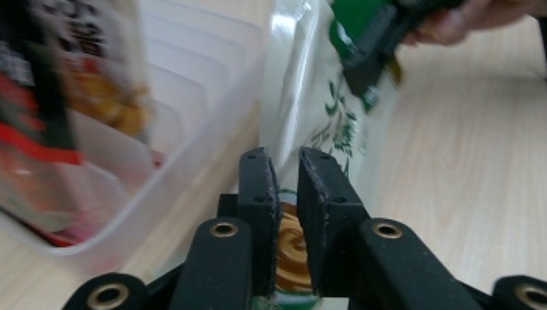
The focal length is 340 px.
i need the depth for the point at (99, 221)
Give it in centimeters. Just the number. Answer: 16.3
how far the pouch at (314, 100) from the point at (493, 80)
Give it in centimeters. Just the number. Answer: 26.5
Which object lies further away from the lens, the point at (143, 174) or the pouch at (314, 100)? Answer: point at (143, 174)
If you measured from the camera, how much farther would the point at (432, 151) be than the point at (293, 39) (centimeters)? Just the number. Answer: 12.4
Please tell me the depth of the point at (493, 80) as seen from the camera. Give it in centimeters. Just the number. Answer: 33.0
